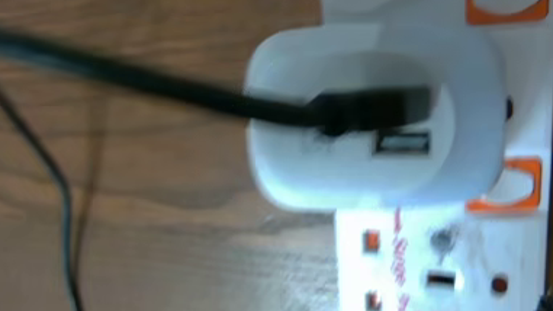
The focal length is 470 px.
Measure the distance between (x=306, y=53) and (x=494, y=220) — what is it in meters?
0.077

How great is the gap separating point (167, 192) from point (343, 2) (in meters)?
0.126

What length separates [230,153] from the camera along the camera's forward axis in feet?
0.675

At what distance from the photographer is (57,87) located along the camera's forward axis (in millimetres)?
243

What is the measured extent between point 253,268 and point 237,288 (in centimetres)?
1.5

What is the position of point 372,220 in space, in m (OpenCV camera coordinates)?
(0.032, 0.022, 0.156)

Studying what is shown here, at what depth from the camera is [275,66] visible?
0.409 feet

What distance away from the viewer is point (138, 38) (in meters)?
0.215

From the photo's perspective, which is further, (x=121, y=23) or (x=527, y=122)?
(x=121, y=23)

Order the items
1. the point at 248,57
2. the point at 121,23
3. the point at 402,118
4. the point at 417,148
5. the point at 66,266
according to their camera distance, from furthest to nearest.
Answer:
the point at 66,266
the point at 121,23
the point at 248,57
the point at 417,148
the point at 402,118

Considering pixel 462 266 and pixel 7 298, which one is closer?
pixel 462 266

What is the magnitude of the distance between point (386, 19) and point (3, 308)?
0.304 metres

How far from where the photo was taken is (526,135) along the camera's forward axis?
0.137m

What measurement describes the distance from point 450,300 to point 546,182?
4.7cm

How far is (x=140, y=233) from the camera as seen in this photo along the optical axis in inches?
9.35

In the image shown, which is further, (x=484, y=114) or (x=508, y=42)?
(x=508, y=42)

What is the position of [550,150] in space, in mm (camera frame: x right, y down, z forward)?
(88, -2, 152)

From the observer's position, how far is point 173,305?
237 mm

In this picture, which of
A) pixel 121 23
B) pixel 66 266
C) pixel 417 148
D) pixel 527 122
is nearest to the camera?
pixel 417 148

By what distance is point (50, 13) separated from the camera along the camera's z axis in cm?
23.5

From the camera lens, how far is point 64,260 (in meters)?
0.267

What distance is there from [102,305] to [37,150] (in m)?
0.094

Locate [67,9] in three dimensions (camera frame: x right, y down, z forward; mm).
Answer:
(-101, -70, 230)
